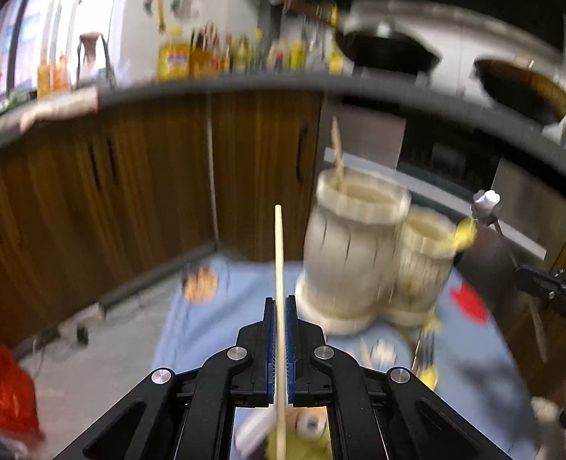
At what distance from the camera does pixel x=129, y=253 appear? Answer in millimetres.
772 millimetres

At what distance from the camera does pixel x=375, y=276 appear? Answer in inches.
7.8 inches

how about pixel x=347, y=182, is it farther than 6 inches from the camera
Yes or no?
Yes

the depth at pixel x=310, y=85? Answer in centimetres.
47.2 centimetres

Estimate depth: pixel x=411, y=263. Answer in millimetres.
210 millimetres

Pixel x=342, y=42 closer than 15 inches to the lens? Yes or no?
No

